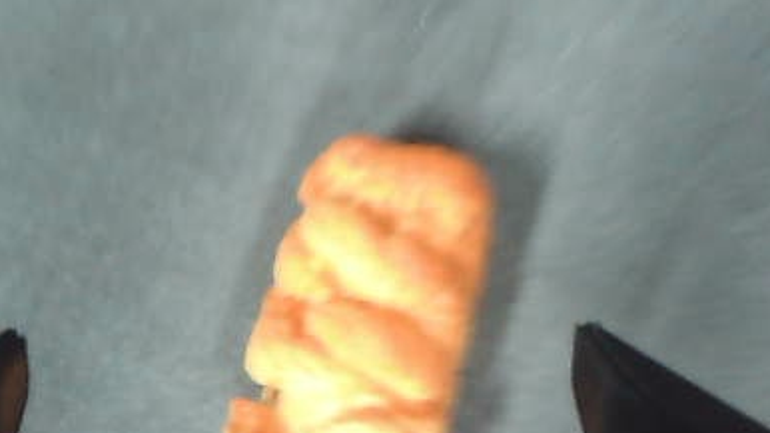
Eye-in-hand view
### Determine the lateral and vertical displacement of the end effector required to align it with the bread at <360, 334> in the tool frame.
Right: 15 millimetres, down: 59 millimetres.

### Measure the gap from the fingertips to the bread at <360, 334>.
Roughly 112 millimetres.

